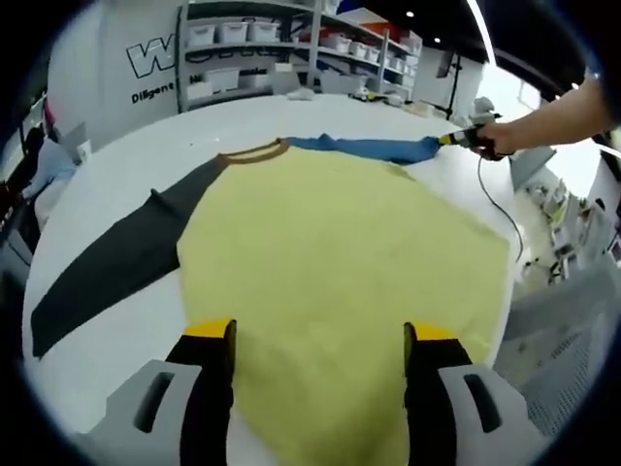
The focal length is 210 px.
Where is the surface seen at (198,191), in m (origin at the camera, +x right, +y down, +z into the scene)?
(-0.152, -0.053, 0.235)

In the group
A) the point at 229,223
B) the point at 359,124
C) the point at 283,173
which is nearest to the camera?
the point at 229,223

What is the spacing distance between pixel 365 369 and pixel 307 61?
3.437 metres

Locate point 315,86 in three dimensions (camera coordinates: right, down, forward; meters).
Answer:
(0.014, -1.798, 2.091)

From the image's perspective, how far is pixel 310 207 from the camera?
23.0 centimetres

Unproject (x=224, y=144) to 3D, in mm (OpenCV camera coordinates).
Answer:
(-182, -178, 360)

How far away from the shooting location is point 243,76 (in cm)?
194.9

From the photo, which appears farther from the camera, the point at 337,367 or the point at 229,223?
the point at 229,223

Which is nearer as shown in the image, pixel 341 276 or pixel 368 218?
pixel 341 276

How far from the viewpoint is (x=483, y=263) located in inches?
7.46

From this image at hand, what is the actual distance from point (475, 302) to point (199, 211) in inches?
12.38

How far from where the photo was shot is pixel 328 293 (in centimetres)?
15.7

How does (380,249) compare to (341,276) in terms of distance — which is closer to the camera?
(341,276)

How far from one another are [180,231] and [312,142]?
0.288 meters

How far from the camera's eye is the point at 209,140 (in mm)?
381

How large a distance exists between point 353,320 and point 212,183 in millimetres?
241

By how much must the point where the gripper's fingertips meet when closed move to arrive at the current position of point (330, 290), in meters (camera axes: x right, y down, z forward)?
(0.015, -0.004, 0.034)

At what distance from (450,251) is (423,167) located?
0.235 meters

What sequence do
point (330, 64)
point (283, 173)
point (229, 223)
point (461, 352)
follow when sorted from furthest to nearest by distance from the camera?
1. point (330, 64)
2. point (283, 173)
3. point (229, 223)
4. point (461, 352)

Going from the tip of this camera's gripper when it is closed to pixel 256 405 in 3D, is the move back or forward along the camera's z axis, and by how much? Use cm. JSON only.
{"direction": "back", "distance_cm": 3.3}

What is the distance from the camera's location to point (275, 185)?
0.254 metres

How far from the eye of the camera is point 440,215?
247 millimetres

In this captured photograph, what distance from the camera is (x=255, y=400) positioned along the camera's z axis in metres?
0.093

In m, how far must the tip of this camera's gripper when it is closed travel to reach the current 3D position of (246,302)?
0.052

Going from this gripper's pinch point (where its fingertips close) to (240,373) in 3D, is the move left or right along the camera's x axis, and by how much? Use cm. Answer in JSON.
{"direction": "left", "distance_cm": 4.6}

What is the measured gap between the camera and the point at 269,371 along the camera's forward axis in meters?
0.109

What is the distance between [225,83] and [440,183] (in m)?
2.329
